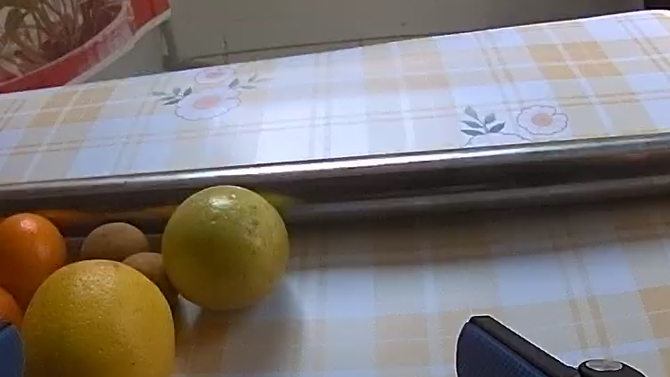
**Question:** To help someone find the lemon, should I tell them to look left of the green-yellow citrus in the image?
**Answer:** yes

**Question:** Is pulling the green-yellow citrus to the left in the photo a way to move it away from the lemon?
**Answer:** no

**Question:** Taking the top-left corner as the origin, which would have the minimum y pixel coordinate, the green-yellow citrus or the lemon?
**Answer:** the green-yellow citrus

